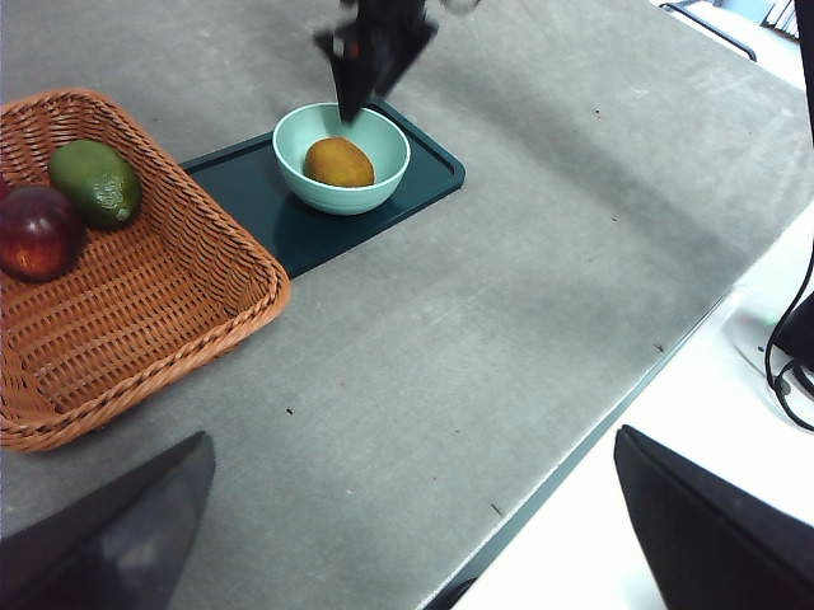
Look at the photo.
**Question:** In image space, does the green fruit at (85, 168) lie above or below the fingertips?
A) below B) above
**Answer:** B

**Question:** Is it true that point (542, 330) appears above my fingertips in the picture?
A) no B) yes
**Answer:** B

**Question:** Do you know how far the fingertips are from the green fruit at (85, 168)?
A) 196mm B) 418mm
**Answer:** B

